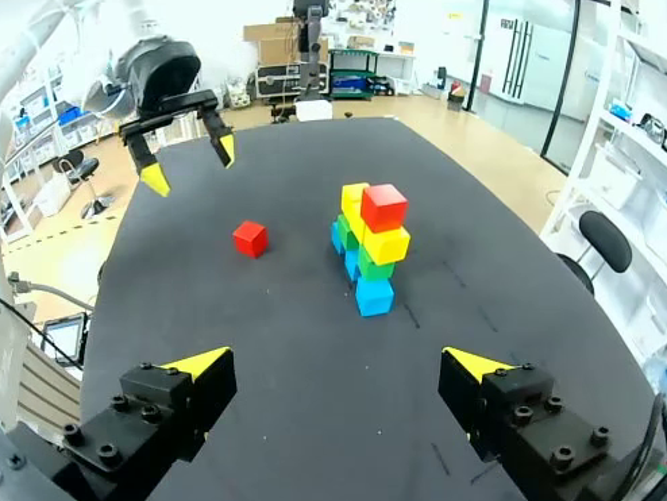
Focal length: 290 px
The camera is separated from the spot at pixel x=304, y=349 by 0.9 feet.
Measured from the camera, the closer of the spot at pixel x=297, y=145 and the spot at pixel x=523, y=69 is the spot at pixel x=297, y=145.
From the lens, the spot at pixel x=500, y=185 is about 6.8 feet away.
The depth of the spot at pixel x=346, y=347 is 0.9 feet.
Of the spot at pixel x=380, y=54 and the spot at pixel x=504, y=142, nearest the camera position is the spot at pixel x=504, y=142.
